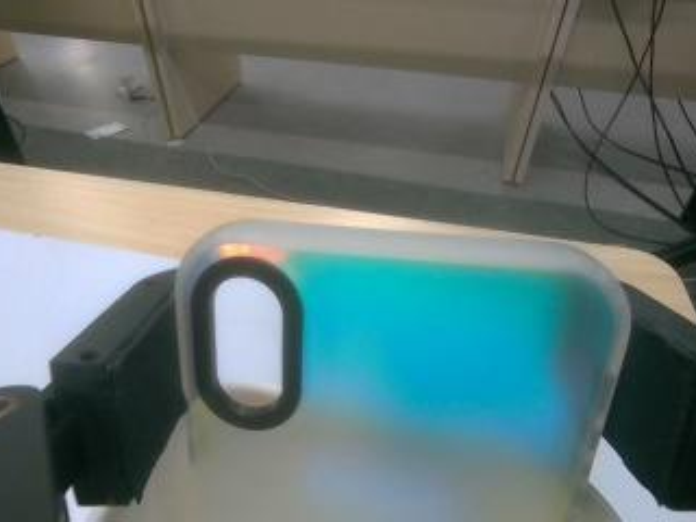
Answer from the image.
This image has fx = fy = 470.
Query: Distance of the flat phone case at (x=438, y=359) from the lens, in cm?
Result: about 7.6 cm
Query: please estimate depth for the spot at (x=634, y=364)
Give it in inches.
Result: about 3.2 in
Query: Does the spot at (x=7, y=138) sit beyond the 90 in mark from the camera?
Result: no
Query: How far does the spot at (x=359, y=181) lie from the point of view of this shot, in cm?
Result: about 154.5 cm
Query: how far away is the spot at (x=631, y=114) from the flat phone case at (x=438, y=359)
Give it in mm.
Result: about 2153 mm
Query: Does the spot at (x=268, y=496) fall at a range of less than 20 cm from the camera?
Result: yes
